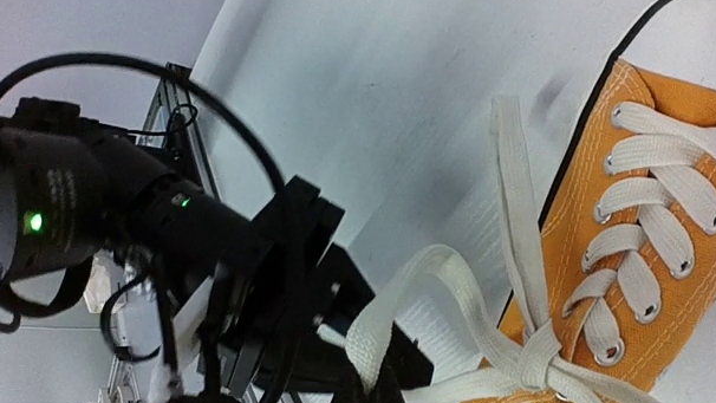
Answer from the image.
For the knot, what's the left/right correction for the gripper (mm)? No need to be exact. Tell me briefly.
About 45 millimeters to the right, I think.

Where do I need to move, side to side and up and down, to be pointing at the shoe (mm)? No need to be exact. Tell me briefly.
81 millimeters to the right and 29 millimeters up, roughly.

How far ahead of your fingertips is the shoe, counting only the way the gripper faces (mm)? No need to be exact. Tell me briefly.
Something like 24 millimeters.

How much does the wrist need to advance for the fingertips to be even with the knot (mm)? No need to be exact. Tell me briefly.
Approx. 6 millimeters.

